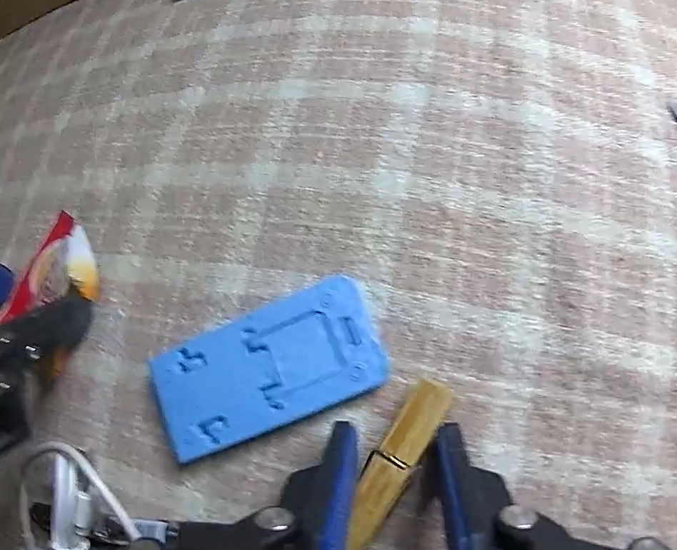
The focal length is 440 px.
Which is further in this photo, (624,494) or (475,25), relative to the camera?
(475,25)

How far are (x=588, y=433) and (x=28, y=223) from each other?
0.814ft

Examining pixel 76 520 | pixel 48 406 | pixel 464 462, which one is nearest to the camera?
pixel 464 462

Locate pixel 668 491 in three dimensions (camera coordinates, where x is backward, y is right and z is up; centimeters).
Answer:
(-9.1, 9.7, -6.3)

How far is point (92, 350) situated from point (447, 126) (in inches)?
5.95

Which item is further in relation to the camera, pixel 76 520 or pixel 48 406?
pixel 48 406

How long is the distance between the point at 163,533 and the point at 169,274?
0.09 metres

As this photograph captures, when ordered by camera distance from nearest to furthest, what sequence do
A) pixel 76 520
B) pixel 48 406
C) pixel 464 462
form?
pixel 464 462
pixel 76 520
pixel 48 406

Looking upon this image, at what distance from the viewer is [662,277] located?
10.9 cm

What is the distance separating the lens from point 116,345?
0.14 meters

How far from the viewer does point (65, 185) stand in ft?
0.57

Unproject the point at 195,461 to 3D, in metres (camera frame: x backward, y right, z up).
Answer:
(-0.126, -0.047, -0.058)

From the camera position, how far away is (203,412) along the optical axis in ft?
0.40

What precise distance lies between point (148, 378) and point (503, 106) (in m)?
0.15

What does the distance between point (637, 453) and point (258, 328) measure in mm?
118

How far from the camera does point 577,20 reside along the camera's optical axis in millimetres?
142

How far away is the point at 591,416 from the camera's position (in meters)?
0.10

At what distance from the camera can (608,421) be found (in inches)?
4.03

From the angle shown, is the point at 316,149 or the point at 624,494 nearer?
the point at 624,494

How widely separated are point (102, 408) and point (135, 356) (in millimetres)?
25

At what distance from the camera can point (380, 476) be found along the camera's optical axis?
0.347 ft

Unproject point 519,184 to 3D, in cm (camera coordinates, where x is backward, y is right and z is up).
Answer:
(-12.7, 5.6, 3.0)

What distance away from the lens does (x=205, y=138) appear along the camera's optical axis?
0.523ft
